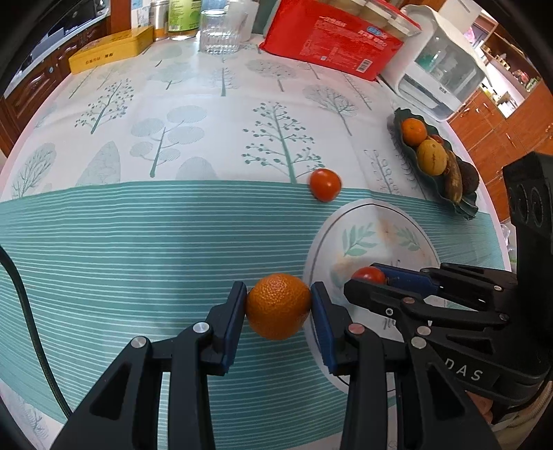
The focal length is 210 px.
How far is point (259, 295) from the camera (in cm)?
10.6
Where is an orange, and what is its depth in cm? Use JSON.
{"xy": [278, 306], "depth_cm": 10.2}
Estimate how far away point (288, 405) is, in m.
0.119
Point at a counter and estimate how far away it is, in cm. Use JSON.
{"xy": [138, 242], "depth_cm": 13.5}
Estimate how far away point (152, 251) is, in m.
0.136
